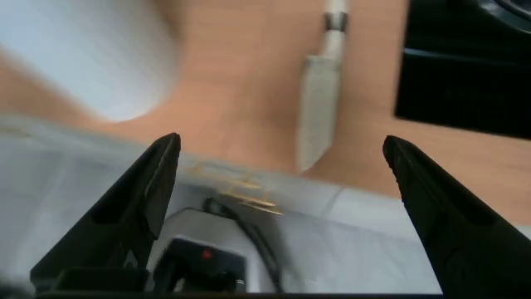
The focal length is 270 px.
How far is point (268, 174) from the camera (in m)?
0.33
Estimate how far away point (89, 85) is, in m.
0.31
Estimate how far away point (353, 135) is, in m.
0.33
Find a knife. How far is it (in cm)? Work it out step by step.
Position in the image: (319, 108)
Edges: (302, 83), (339, 87)
Span in pixels = √((339 - 302)² + (87 - 83)²) = 37 px
Actual span ≈ 4.8 cm
Distance from the camera = focal length · actual span / span in pixels = 270 · 4.8 / 37 = 35.0 cm
